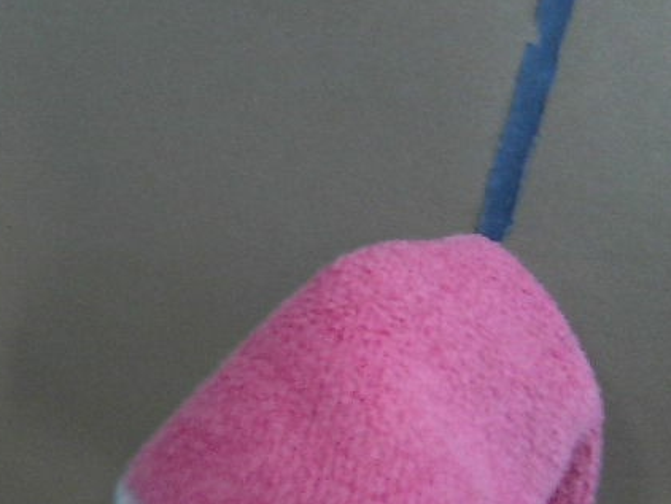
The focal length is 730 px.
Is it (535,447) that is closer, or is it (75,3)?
(535,447)

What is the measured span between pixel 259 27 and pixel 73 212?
0.226ft

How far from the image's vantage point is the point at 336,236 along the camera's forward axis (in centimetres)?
18.9

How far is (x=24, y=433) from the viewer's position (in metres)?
0.186

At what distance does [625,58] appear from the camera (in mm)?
191

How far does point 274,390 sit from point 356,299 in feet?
0.083

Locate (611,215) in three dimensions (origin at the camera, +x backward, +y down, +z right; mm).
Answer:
(-187, -9, 68)

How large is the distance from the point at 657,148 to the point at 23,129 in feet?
0.534

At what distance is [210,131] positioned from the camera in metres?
0.192

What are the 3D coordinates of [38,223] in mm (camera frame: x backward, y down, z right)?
(-191, -8, -79)

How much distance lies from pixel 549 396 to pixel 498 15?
0.320ft

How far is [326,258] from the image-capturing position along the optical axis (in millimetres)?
189

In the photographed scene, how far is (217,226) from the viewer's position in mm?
190

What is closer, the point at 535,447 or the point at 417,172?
the point at 535,447

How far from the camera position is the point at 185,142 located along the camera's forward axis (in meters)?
0.192

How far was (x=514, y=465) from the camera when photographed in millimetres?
146

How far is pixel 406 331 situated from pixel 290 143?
2.68 inches

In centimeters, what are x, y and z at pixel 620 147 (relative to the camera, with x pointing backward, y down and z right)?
(-18.9, -2.6, 7.0)

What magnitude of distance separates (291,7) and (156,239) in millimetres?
70

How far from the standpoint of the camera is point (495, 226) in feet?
0.618

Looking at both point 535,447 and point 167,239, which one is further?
point 167,239
